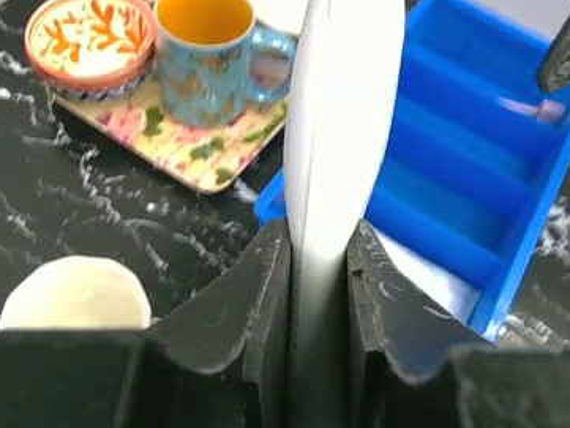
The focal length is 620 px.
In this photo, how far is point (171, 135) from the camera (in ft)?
1.937

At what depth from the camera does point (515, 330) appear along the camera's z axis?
1.737ft

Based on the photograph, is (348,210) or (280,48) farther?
(280,48)

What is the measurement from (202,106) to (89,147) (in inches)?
4.45

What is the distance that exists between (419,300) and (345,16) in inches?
2.47

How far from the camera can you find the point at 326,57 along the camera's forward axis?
0.407 feet

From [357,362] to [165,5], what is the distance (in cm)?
49.8

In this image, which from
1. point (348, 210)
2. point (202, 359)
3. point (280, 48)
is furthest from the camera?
point (280, 48)

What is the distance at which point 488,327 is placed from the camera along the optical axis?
432 millimetres

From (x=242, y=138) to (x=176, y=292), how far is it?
0.167 m

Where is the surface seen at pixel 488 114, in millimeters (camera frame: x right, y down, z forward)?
(206, -100, 604)

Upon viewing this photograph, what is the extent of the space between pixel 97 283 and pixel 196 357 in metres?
0.340

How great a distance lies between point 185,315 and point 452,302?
45.7 cm

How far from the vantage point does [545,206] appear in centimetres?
49.5

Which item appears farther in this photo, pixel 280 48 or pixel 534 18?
pixel 534 18

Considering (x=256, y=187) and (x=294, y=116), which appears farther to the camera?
(x=256, y=187)

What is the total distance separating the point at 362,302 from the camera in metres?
0.093

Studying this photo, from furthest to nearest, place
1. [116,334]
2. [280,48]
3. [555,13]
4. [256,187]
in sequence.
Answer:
[555,13] > [256,187] > [280,48] > [116,334]

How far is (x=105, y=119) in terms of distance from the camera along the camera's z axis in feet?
1.936

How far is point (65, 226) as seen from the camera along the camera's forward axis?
0.535 m

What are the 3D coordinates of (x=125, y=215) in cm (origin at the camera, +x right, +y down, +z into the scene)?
(-13.8, 0.0, 54.6)

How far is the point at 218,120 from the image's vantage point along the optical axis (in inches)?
23.08

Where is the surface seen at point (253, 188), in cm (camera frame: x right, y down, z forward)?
(-2.9, -2.4, 57.4)
